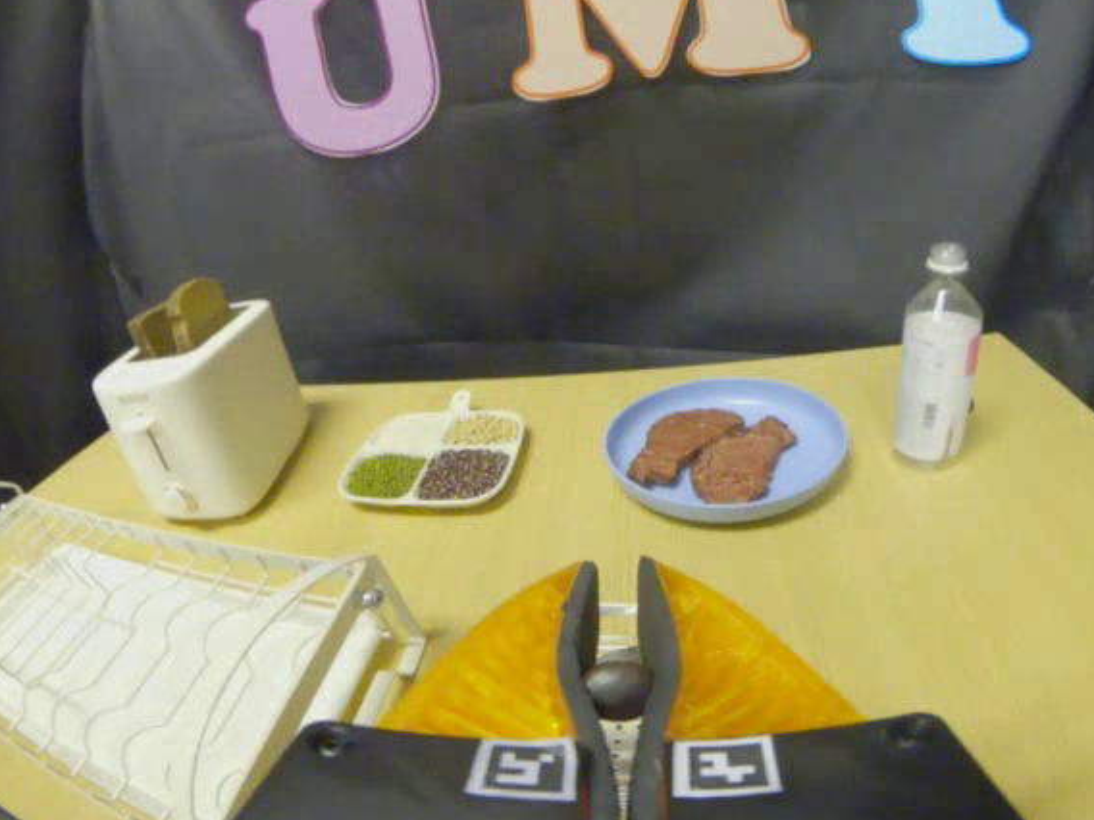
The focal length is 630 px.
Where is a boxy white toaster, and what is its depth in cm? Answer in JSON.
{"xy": [201, 407], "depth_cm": 44.9}
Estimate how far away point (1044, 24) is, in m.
0.575
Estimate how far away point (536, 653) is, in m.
0.099
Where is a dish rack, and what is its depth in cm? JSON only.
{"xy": [141, 651], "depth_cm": 28.5}
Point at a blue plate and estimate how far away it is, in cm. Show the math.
Location: (750, 397)
Opposite edges: (605, 450), (846, 450)
Apparent size = 846 - 605 = 241 px
Real size ≈ 20.2 cm
Depth = focal length · real size / apparent size = 630 · 20.2 / 241 = 52.8 cm
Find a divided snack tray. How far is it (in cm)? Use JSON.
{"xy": [407, 435], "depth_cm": 58.8}
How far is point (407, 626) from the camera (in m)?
0.338
